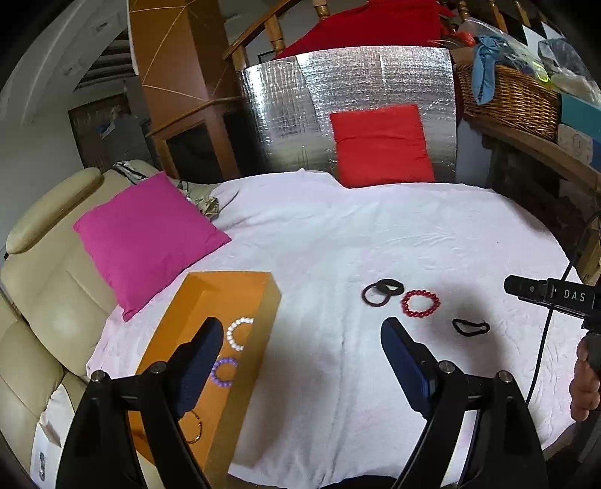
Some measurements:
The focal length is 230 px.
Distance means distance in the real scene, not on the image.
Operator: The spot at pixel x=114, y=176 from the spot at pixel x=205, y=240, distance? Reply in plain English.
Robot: The spot at pixel x=114, y=176 and the spot at pixel x=205, y=240 are 64.3cm apart.
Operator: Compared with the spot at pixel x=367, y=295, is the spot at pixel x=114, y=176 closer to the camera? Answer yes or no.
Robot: no
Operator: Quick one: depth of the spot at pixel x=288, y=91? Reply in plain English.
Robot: Relative to the camera, the spot at pixel x=288, y=91 sits at a depth of 87.8cm.
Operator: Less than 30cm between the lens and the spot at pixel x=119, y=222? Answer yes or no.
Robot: no
